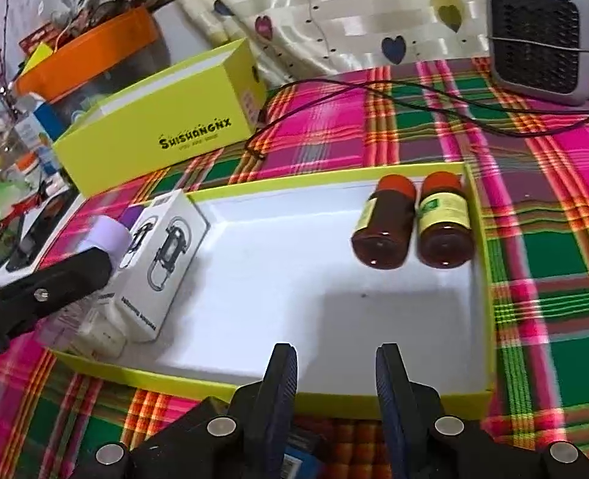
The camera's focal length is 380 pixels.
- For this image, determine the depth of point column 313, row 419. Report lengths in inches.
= 6.6
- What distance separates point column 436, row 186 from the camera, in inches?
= 8.2
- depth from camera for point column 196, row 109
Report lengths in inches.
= 15.7
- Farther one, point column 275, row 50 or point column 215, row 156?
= point column 275, row 50
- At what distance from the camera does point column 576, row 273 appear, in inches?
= 6.7
